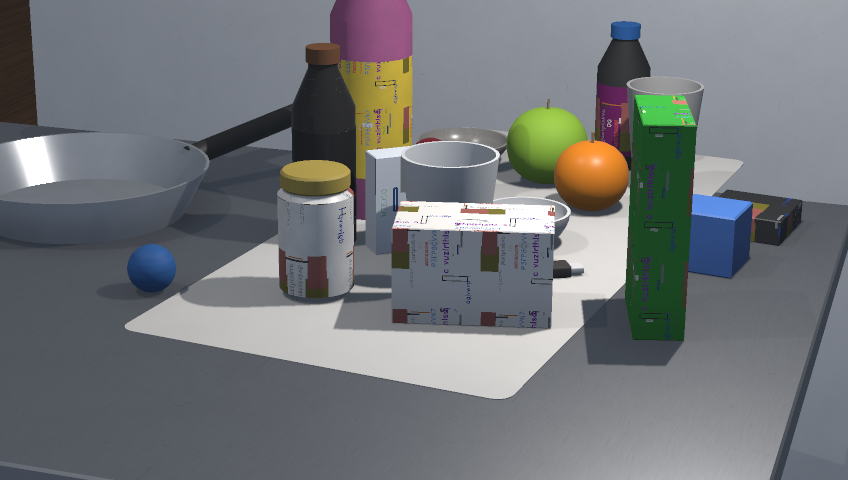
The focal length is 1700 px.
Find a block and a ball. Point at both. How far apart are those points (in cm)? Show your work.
Block: pixel (719, 235), depth ≈ 143.7 cm
Ball: pixel (151, 268), depth ≈ 138.2 cm
Gap across the image ≈ 47.1 cm
Depth gap = 143.7 − 138.2 = 5.5 cm
Distance = √(gap across the image² + depth gap²) = √(47.1² + 5.5²) = 47.4 cm
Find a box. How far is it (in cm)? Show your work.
Location: (473, 264)
Edge pixels: (392, 262), (552, 267)
Apparent span = √((552 − 392)² + (267 − 262)²) = 160 px
Actual span ≈ 12.4 cm
Depth = focal length × actual span / apparent span = 1700 × 12.4 / 160 = 131.8 cm
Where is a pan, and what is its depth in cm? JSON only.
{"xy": [109, 178], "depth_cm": 169.6}
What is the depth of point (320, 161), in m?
1.39
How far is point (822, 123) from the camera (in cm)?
199.0
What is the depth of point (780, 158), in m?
2.02
